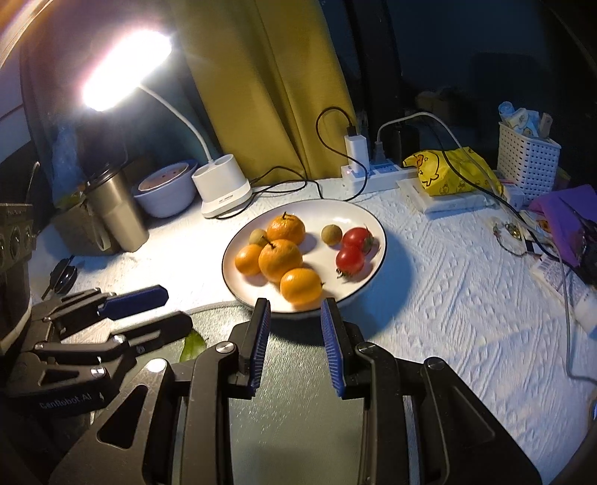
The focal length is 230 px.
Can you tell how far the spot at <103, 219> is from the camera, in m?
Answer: 0.306 m.
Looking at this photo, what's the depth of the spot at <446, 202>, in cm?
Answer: 25.8 cm.
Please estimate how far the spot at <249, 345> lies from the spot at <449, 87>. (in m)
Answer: 0.529 m.
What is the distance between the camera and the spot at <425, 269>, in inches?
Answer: 8.3 in.
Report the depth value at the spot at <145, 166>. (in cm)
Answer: 44.6 cm.
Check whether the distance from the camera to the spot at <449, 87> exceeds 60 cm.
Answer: Nope.
